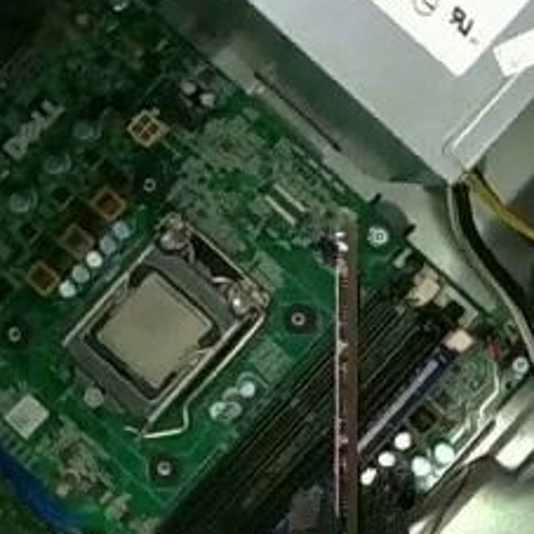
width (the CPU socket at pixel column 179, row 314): 0.066 meters
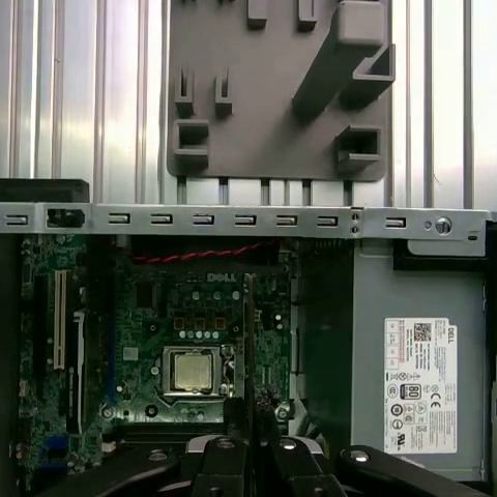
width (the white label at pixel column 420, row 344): 0.042 meters
